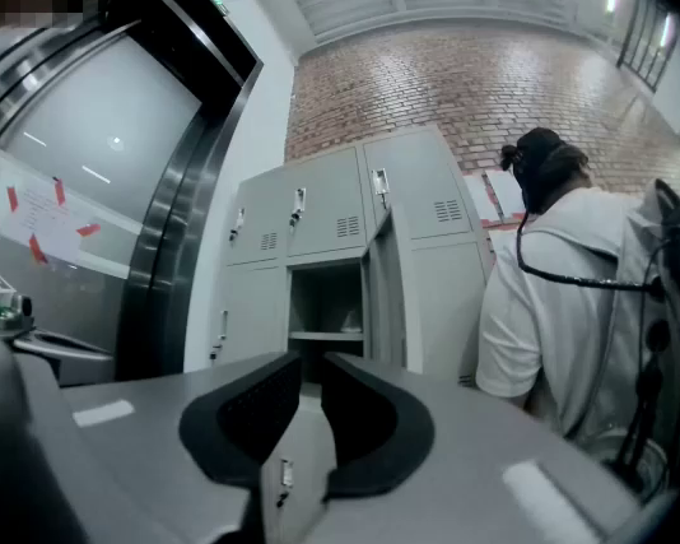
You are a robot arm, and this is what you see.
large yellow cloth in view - N
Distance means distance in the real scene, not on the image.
distance between the point at (301, 106) and the point at (271, 208) - 166.9cm
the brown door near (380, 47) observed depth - Not in the image
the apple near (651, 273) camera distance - Not in the image
door (x, y) - (390, 297)
